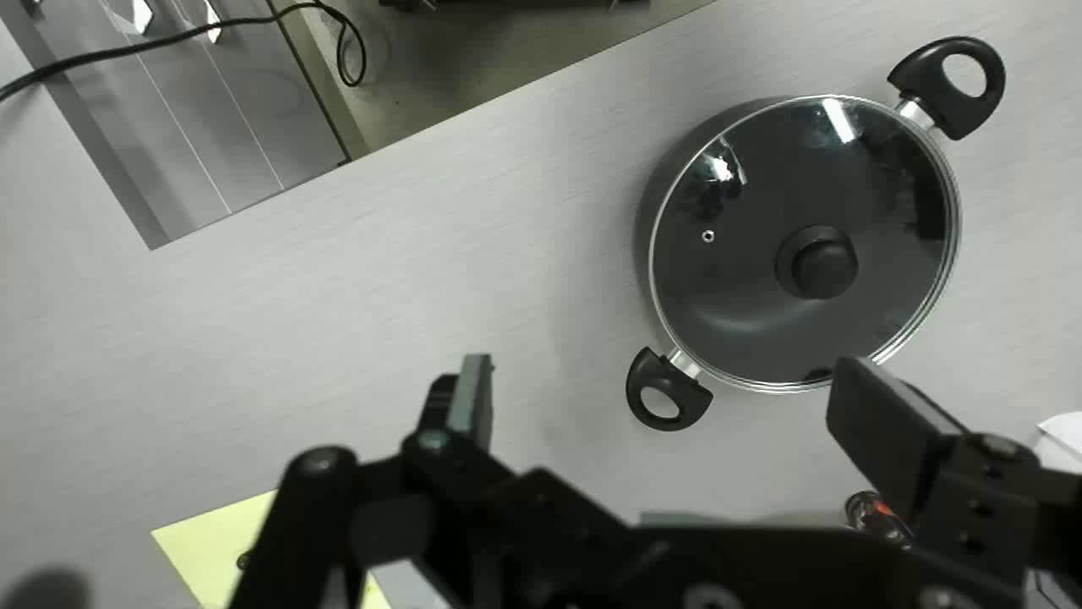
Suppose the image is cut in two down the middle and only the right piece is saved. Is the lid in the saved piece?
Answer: yes
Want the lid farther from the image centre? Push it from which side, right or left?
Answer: left
